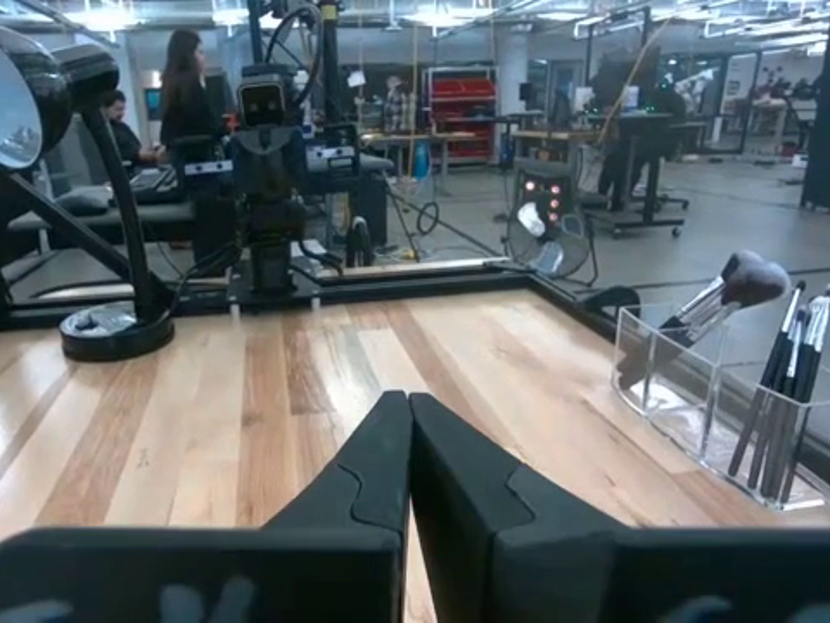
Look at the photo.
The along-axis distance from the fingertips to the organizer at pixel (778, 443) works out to 20.1 cm.
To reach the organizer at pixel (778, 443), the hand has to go right.
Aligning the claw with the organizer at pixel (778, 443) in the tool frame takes 25.5 cm to the right and 14.2 cm down.
